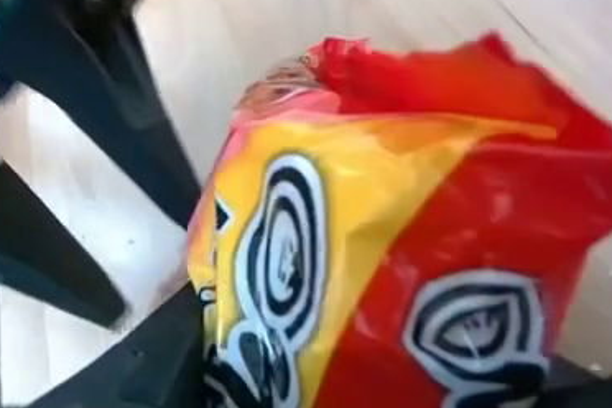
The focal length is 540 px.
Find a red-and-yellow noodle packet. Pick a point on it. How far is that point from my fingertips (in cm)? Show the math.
Where the fingertips would meet: at (289, 298), depth ~ 10.9 cm
Red-and-yellow noodle packet: at (417, 191), depth ~ 5.6 cm
Forward = object depth - fingertip depth = 5.6 - 10.9 = -5.3 cm
Right of the fingertips ~ 0.8 cm
Down from the fingertips ~ -2.0 cm
Distance = sqrt(forward**2 + right**2 + down**2) = sqrt((-5.3)**2 + 0.8**2 + (-2.0)**2) = 5.7 cm
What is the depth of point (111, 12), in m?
0.143
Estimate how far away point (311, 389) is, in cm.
6.3
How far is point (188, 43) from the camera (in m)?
0.210
